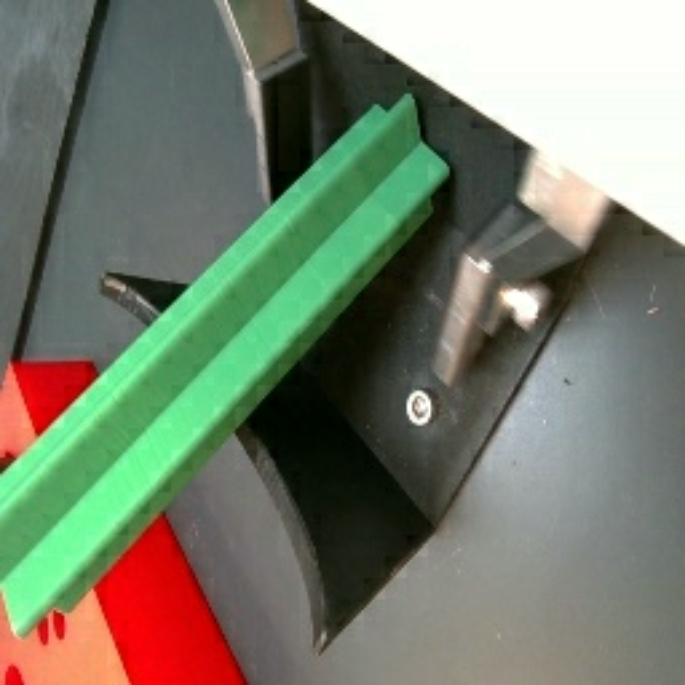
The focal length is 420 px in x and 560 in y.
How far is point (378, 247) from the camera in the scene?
125 mm

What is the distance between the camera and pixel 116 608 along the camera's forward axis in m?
0.200

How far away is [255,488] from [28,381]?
0.161 metres

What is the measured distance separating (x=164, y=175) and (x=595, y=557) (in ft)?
0.836

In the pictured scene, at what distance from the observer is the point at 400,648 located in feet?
0.543

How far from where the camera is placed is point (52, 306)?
0.332 metres

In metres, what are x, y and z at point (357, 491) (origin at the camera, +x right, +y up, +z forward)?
(0.008, -0.037, 0.141)

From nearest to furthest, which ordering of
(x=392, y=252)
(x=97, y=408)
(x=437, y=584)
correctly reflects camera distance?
(x=97, y=408)
(x=392, y=252)
(x=437, y=584)

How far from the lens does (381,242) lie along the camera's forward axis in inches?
4.92

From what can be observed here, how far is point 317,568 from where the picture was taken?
107mm

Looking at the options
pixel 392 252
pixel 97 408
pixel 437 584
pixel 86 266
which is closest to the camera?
pixel 97 408

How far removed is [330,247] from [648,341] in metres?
0.096

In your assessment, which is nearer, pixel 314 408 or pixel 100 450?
pixel 100 450

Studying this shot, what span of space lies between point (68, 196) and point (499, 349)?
32.6 centimetres

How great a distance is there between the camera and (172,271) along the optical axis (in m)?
0.247

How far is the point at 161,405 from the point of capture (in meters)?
0.113

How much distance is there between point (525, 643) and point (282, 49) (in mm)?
173

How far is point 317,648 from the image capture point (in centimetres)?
9.7

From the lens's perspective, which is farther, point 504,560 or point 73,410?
point 504,560

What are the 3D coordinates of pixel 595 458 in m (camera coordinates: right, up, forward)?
(0.082, -0.027, 0.130)

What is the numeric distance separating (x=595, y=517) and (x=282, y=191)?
0.138 metres

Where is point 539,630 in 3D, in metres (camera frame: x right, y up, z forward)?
(0.068, -0.071, 0.138)
